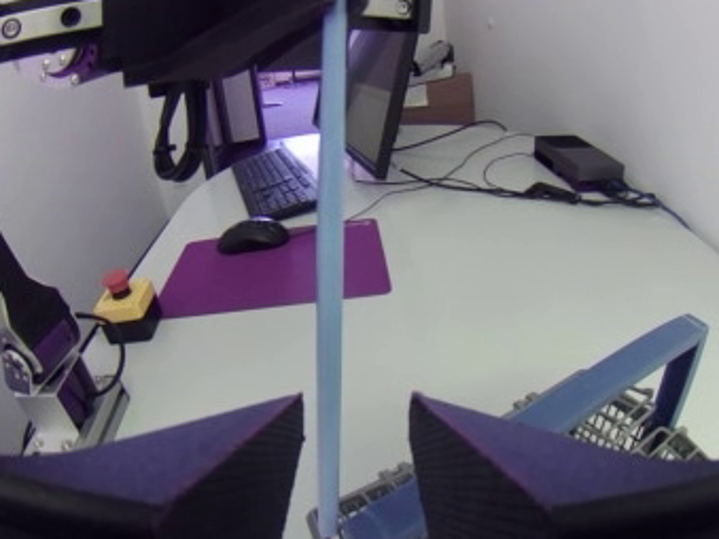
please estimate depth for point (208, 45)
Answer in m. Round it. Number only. 0.11
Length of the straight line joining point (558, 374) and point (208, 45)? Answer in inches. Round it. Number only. 19
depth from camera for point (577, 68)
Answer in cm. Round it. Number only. 107
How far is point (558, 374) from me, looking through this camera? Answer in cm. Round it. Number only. 47
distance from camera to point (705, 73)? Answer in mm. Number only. 606
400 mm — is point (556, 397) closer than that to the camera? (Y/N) Y
